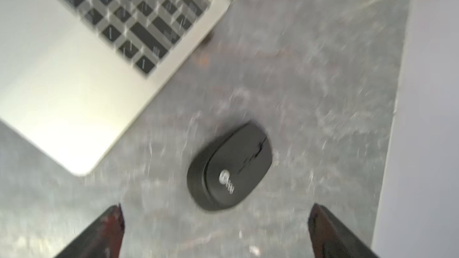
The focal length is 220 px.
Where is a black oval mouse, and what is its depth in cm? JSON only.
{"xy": [230, 166], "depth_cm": 20.8}
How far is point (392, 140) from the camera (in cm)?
33.7
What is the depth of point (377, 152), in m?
0.321
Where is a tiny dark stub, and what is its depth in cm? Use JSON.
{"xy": [206, 38], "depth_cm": 23.3}
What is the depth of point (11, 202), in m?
0.172
